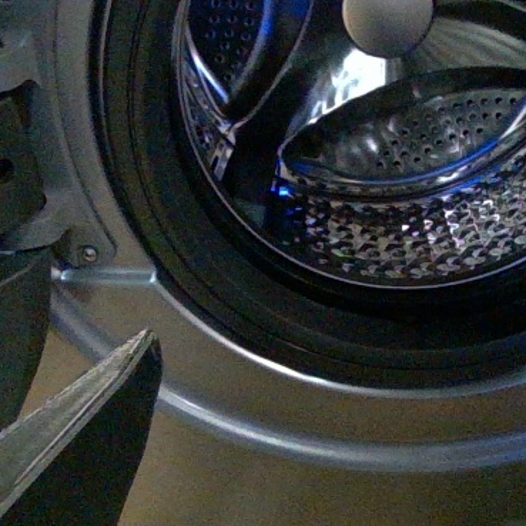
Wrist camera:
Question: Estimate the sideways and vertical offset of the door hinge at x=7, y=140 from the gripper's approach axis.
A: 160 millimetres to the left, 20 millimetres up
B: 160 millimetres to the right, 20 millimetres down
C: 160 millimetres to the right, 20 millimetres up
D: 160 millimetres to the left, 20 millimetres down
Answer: D: 160 millimetres to the left, 20 millimetres down

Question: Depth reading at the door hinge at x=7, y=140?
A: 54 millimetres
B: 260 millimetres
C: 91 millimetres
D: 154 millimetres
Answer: B: 260 millimetres

